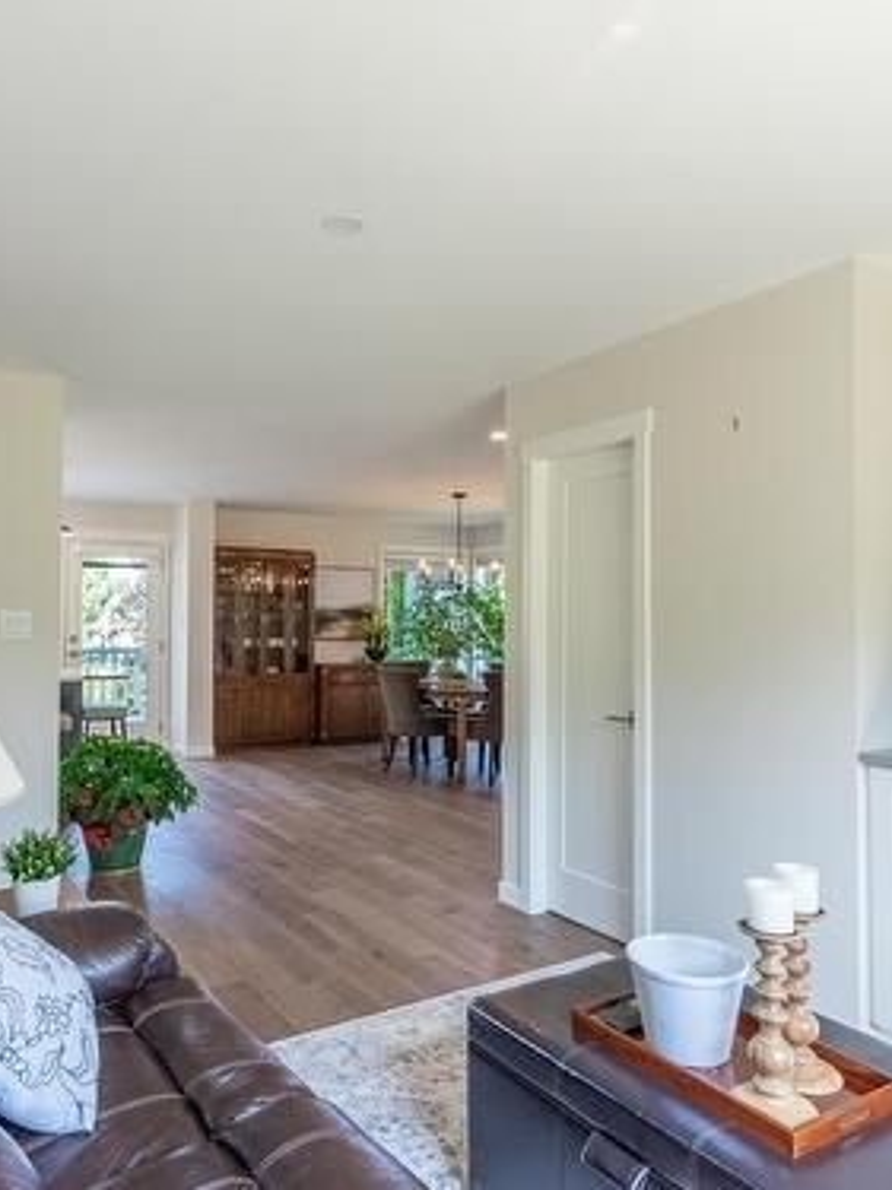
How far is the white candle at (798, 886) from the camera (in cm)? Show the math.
Edge pixels: (798, 862), (798, 917)
Real size ≈ 8.9 cm
Size in pixels = 917 − 862 = 55 px
Focal length ≈ 920 px
Distance = focal length × real size ÷ size in pixels = 920 × 8.9 ÷ 55 = 148.9 cm
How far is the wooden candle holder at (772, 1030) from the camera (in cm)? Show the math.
Edge pixels: (755, 932), (784, 1126)
Real size ≈ 31.5 cm
Size in pixels = √((784 − 755)² + (1126 − 932)²) = 196 px
Distance = focal length × real size ÷ size in pixels = 920 × 31.5 ÷ 196 = 147.9 cm
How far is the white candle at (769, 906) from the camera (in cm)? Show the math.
Edge pixels: (769, 876), (769, 935)
Real size ≈ 9.5 cm
Size in pixels = 935 − 876 = 59 px
Distance = focal length × real size ÷ size in pixels = 920 × 9.5 ÷ 59 = 148.1 cm
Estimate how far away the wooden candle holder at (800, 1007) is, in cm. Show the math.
Edge pixels: (797, 910), (819, 1097)
Real size ≈ 30.4 cm
Size in pixels = √((819 − 797)² + (1097 − 910)²) = 188 px
Distance = focal length × real size ÷ size in pixels = 920 × 30.4 ÷ 188 = 148.8 cm
